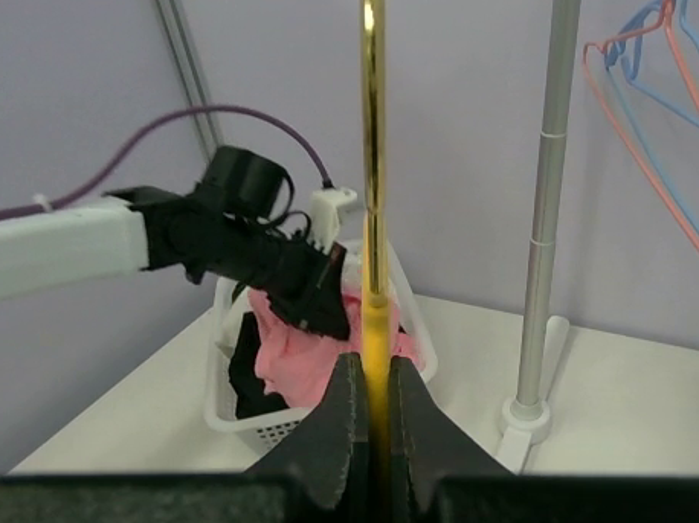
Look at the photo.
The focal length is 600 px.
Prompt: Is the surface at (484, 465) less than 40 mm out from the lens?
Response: no

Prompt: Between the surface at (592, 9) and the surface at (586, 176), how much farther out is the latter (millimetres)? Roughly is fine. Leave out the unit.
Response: 96

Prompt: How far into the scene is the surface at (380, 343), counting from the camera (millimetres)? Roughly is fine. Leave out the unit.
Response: 130

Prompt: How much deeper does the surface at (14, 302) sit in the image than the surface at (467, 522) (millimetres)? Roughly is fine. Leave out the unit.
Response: 778

